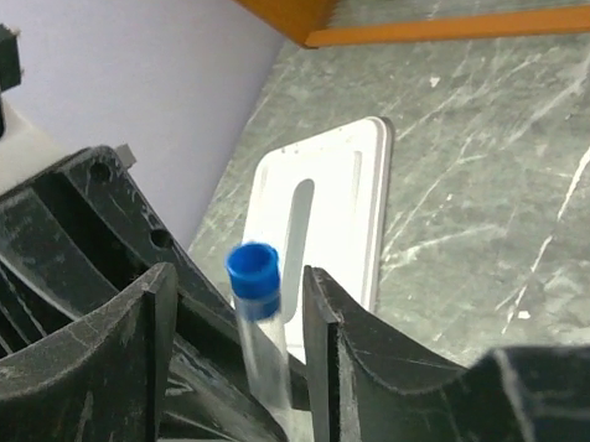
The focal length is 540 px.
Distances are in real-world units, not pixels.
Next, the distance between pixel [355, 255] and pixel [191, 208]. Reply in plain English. approx 35.8 centimetres
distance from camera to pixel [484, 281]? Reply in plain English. Its depth is about 44.9 centimetres.
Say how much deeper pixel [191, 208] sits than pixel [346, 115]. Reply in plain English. Roughly 17.8 centimetres.
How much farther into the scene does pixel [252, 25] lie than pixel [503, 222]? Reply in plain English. Pixel [252, 25] is 34.8 centimetres farther back.
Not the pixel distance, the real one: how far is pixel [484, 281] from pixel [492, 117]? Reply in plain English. Close to 15.2 centimetres.
